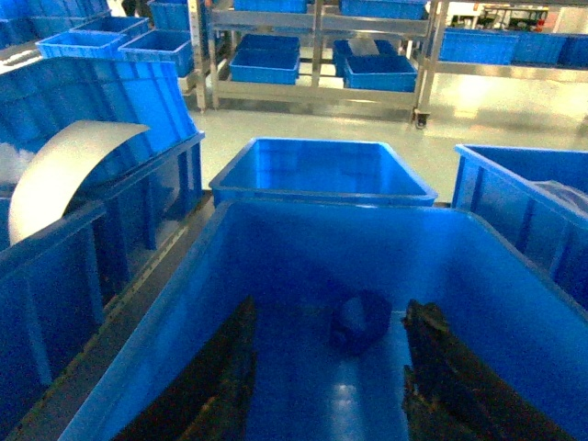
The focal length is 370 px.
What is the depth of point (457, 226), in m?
0.459
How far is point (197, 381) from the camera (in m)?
0.070
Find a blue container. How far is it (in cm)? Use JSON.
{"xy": [352, 172], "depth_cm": 85.9}
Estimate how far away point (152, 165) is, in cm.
58.5
